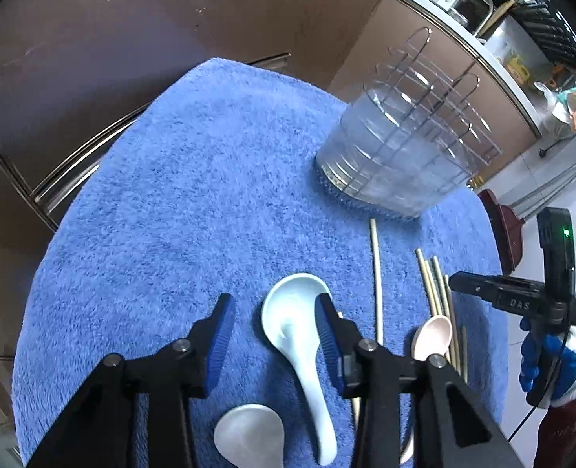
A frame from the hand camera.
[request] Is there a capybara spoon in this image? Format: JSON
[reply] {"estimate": false}
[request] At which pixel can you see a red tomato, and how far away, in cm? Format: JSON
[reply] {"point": null, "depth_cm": null}
